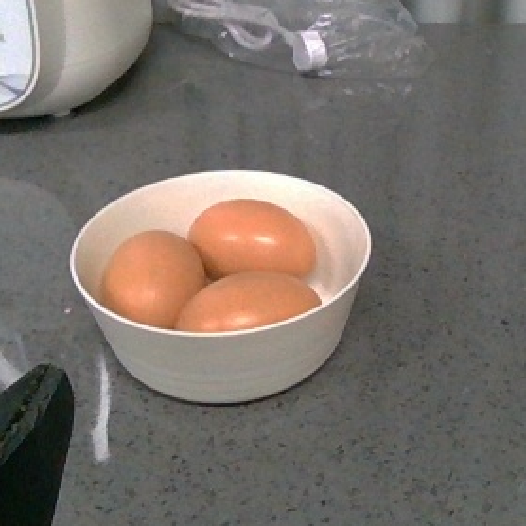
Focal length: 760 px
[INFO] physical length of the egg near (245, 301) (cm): 4.8
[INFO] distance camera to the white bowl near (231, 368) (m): 0.263
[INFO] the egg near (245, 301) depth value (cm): 27.2
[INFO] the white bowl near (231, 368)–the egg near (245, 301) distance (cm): 2.4
